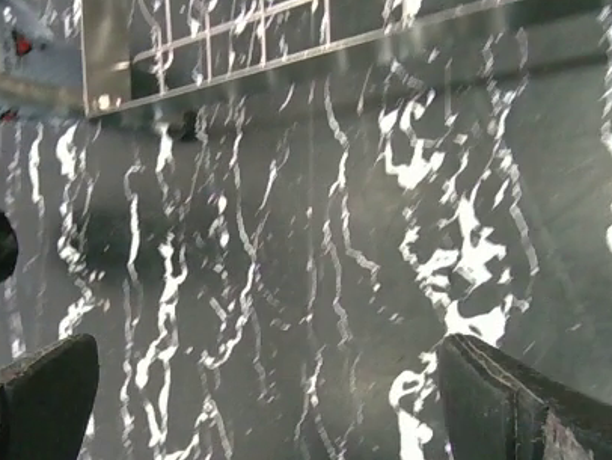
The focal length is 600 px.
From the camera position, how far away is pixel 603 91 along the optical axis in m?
0.243

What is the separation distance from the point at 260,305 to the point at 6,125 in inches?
13.58

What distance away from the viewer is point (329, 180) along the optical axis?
325 millimetres

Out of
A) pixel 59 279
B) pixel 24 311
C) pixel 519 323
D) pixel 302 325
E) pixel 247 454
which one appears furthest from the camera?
pixel 24 311

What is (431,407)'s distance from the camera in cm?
28.5

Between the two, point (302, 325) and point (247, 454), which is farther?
point (247, 454)

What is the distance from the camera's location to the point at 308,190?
1.095ft

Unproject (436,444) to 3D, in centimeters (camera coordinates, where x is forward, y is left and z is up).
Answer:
(28.3, -6.4, -10.5)

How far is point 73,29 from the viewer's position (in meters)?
0.481

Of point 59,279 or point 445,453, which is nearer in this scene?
point 445,453

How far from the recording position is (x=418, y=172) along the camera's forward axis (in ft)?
0.960

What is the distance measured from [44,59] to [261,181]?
0.181 meters

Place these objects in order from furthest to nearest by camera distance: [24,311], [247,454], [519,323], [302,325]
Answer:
[24,311], [247,454], [302,325], [519,323]

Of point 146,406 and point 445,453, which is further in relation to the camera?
point 146,406

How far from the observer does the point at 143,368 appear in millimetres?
425

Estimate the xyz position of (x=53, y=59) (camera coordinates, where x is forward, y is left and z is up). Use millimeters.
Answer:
(415, 174, 117)

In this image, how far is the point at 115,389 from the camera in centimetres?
44.6

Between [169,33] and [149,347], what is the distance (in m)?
0.217

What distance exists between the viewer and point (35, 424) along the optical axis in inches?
4.23

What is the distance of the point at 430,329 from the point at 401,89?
4.68 inches

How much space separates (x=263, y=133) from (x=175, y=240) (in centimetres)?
10.2

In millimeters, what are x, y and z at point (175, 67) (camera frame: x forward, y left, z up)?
(405, 87, 108)

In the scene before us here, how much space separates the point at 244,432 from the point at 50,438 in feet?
0.862
